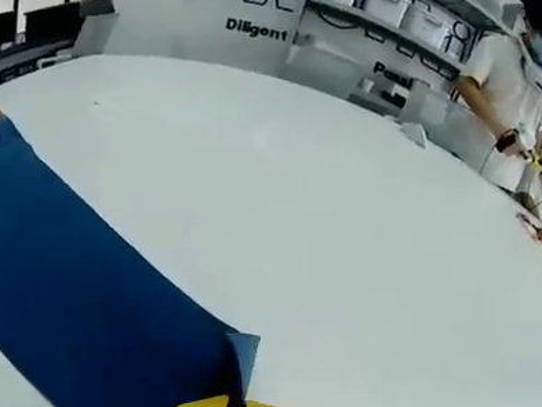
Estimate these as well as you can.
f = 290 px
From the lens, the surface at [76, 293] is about 12.7 cm away.
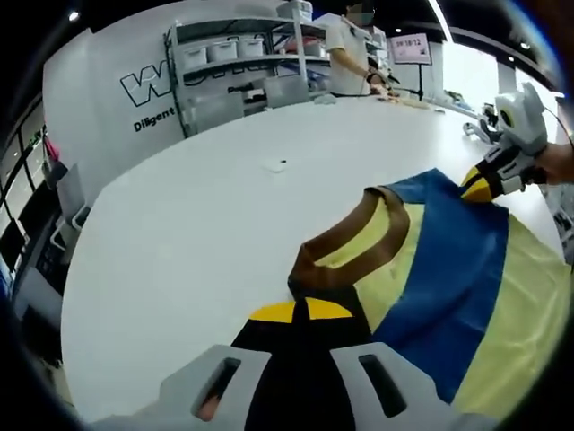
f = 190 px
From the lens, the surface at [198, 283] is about 14.4 cm away.
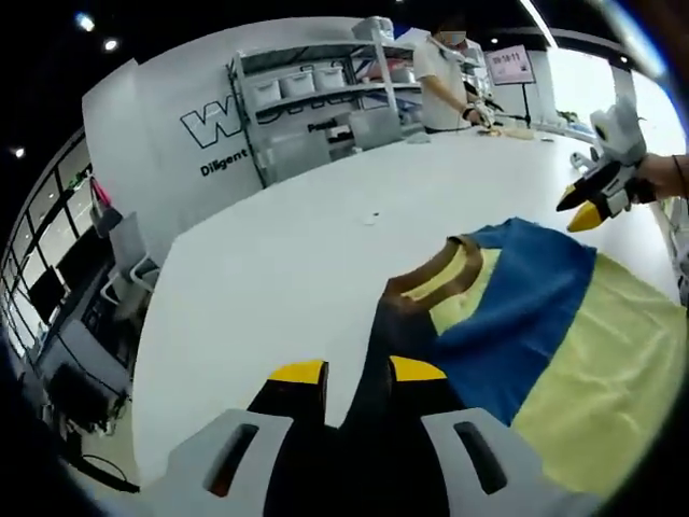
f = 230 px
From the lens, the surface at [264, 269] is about 32.9 cm away.
